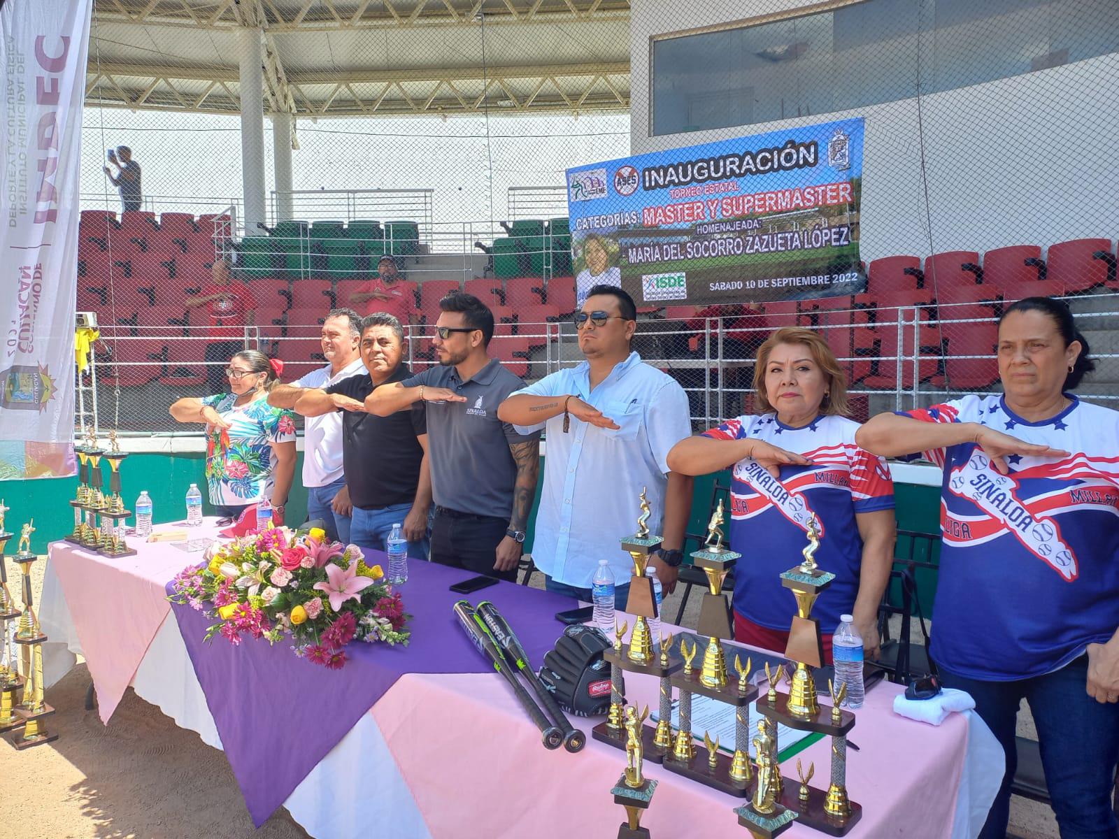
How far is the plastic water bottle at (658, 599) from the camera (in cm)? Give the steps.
Edges: (652, 565), (656, 642)
Real size across the line of sight ≈ 17.9 cm
Apparent size = √((656 − 652)² + (642 − 565)²) = 77 px
Focal length ≈ 780 px
Depth = focal length × real size ÷ apparent size = 780 × 17.9 ÷ 77 = 181.3 cm
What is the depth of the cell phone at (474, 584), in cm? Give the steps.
Edges: (453, 592), (494, 577)
Real size across the line of sight ≈ 13.3 cm
Apparent size = √((494 − 453)² + (592 − 577)²) = 44 px
Depth = focal length × real size ÷ apparent size = 780 × 13.3 ÷ 44 = 235.8 cm
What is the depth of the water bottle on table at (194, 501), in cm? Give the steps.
Edges: (193, 482), (195, 526)
Real size across the line of sight ≈ 19.2 cm
Apparent size = √((195 − 193)² + (526 − 482)²) = 44 px
Depth = focal length × real size ÷ apparent size = 780 × 19.2 ÷ 44 = 340.4 cm
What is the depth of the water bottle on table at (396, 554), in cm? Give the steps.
Edges: (397, 523), (397, 586)
Real size across the line of sight ≈ 19.6 cm
Apparent size = 586 − 523 = 63 px
Depth = focal length × real size ÷ apparent size = 780 × 19.6 ÷ 63 = 242.7 cm
